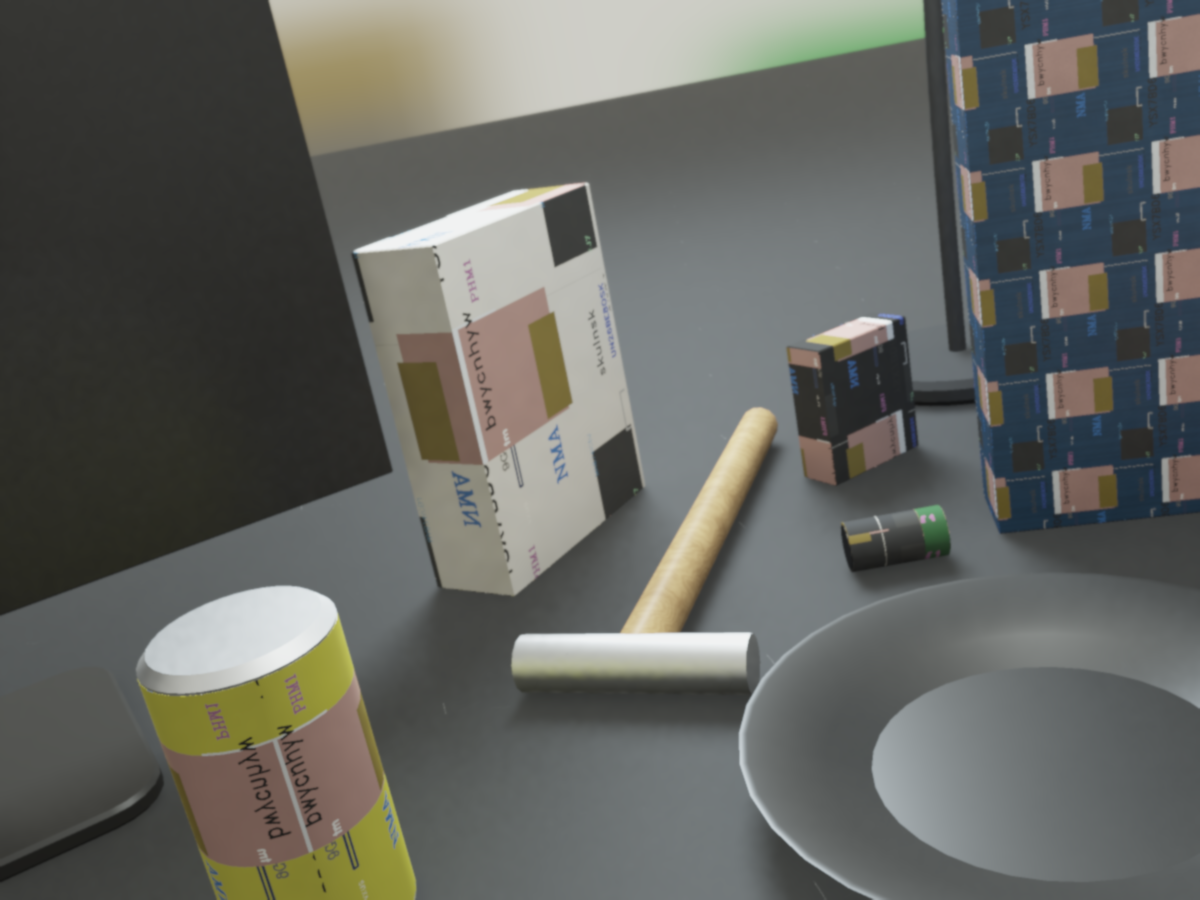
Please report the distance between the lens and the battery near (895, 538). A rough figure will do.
24 in
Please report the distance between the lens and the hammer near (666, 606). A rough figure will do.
22 in
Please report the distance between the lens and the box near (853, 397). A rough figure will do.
28 in
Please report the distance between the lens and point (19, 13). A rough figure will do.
20 in
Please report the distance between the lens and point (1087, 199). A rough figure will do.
22 in
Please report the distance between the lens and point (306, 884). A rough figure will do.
15 in
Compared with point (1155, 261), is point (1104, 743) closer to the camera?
yes
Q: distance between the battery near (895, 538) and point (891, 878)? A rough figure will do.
10 in
